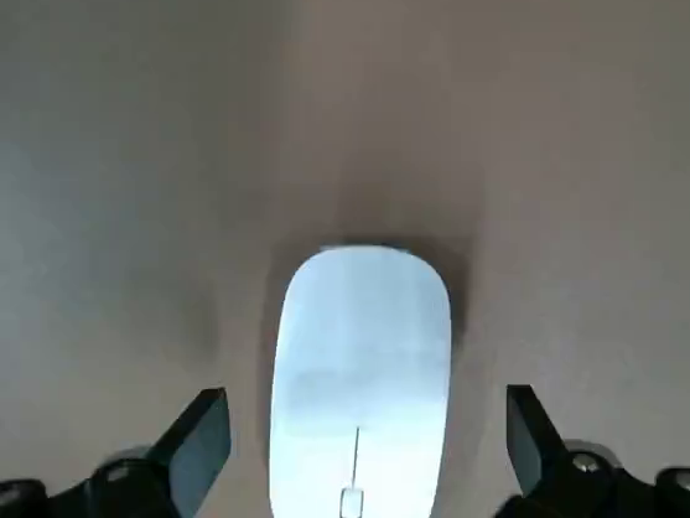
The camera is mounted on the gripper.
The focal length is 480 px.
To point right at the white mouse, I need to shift 0.4 cm left and 0.6 cm down.
